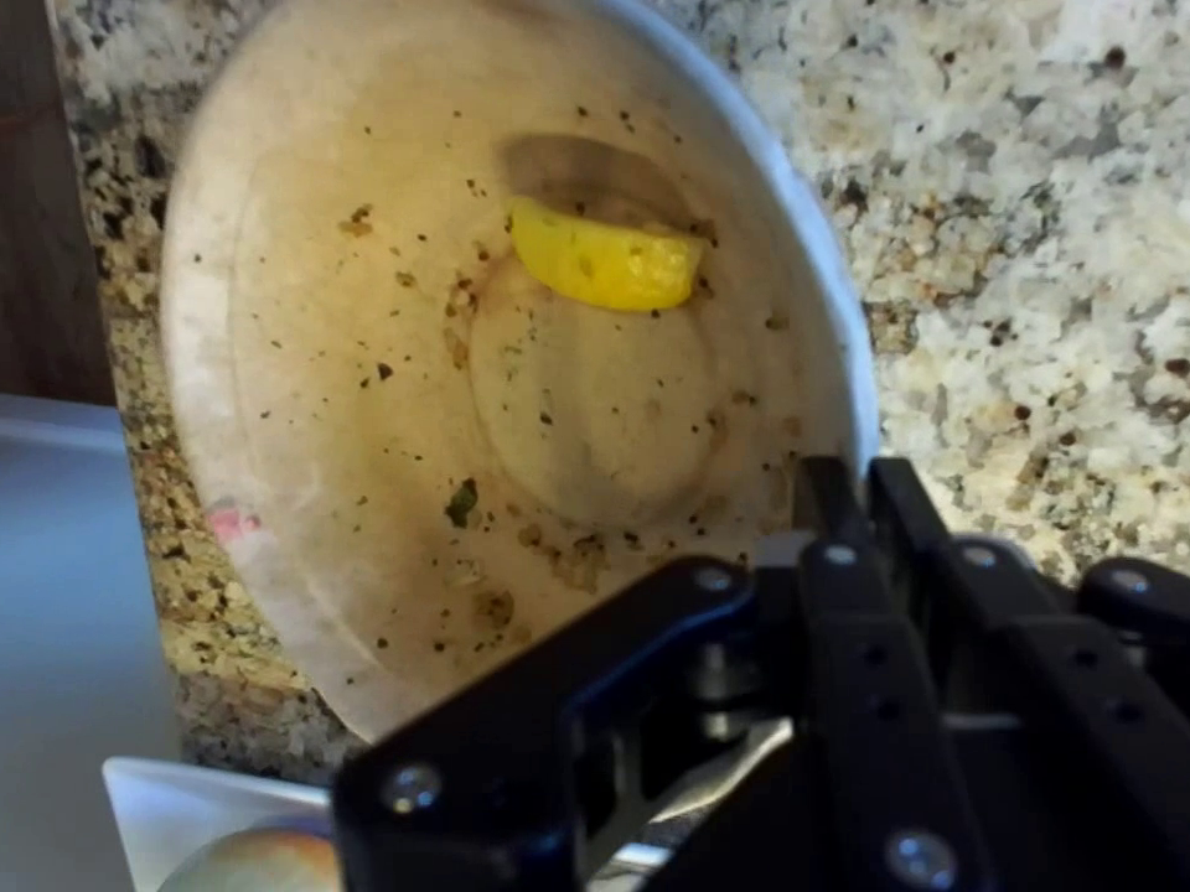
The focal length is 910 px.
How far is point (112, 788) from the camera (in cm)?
35.1
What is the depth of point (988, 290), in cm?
24.8
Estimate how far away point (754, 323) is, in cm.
23.6
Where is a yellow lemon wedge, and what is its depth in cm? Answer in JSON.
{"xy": [621, 268], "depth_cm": 23.3}
